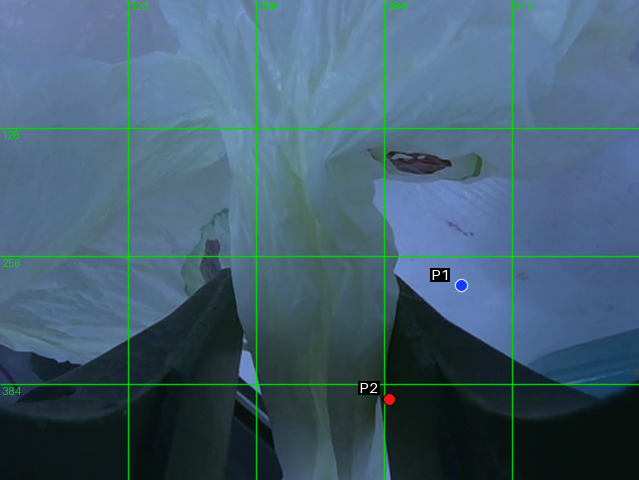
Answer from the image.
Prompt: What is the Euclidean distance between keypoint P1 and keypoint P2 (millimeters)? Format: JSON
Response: {"answer_mm": 220}

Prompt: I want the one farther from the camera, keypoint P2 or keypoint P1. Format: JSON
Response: {"answer": "keypoint P1"}

